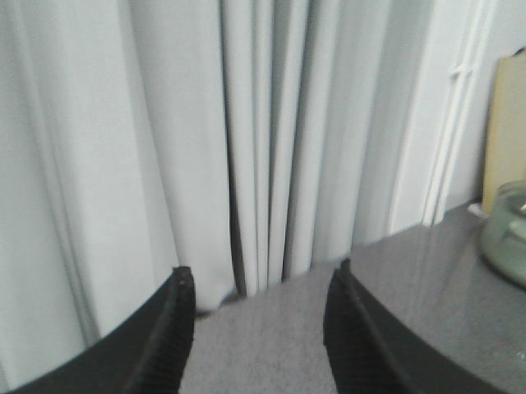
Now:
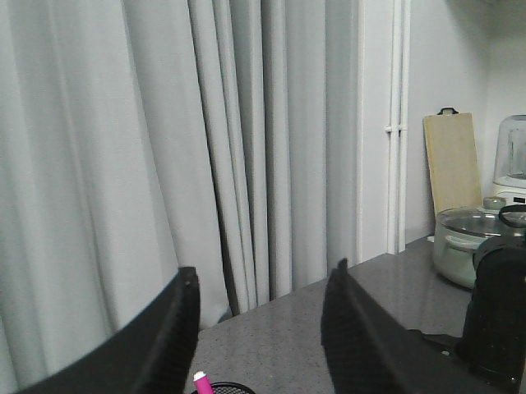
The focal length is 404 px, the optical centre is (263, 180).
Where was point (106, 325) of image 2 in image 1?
[77, 320]
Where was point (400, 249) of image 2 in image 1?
[437, 220]
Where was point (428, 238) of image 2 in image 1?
[470, 207]
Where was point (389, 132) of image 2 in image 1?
[454, 75]
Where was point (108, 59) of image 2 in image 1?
out of view
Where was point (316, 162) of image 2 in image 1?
[359, 114]
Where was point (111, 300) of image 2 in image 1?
[83, 290]
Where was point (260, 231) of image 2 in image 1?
[280, 201]
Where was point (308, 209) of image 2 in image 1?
[341, 174]
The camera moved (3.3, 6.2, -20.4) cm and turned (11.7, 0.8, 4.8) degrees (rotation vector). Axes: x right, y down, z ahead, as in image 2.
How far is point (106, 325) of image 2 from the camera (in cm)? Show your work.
Match in image 1: (77, 320)
Lens distortion: small
Without the rotation = (77, 320) rotated by (-11.7, -0.8, -4.8) degrees = (68, 440)
Disparity in y = 440 - 325 = 115 px
Pixels from centre = 440 - 180 = 260 px
Depth = (focal length * move down - pixels from centre * move ahead) / disparity = (404 * 6.2 - 260 * (-20.4)) / 115 = (2504.8 - (-5304)) / 115 = 7808.8 / 115 = 67.9 cm
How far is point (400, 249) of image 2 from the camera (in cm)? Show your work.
Match in image 1: (437, 220)
Lens distortion: small
Without the rotation = (437, 220) rotated by (-11.7, -0.8, -4.8) degrees = (443, 290)
Disparity in x = 443 - 400 = 43 px
Pixels from centre = 443 - 263 = 180 px
Depth = (focal length * move right - pixels from centre * move ahead) / disparity = (404 * 3.3 - 180 * (-20.4)) / 43 = (1333.2 - (-3672)) / 43 = 5005.2 / 43 = 116.4 cm
